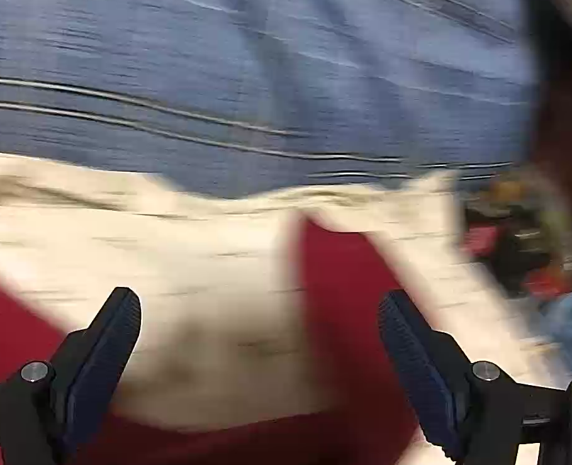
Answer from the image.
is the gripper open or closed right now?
it's open, with a wide gap between its two fingers.

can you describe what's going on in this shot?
a gripper with two dark fingers is reaching over some fabric, with a cream one in the middle, dark red material in front and blue denim behind. there's a blurry, colorful clutter off to the right. the whole picture looks smeared by motion.

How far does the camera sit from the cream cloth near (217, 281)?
It's roughly 197 millimetres from the lens.

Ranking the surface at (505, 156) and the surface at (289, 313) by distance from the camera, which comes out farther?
The surface at (505, 156), it's more distant.

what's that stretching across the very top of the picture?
it's blue denim fabric with lines of stitching, probably a pair of jeans or something similar.

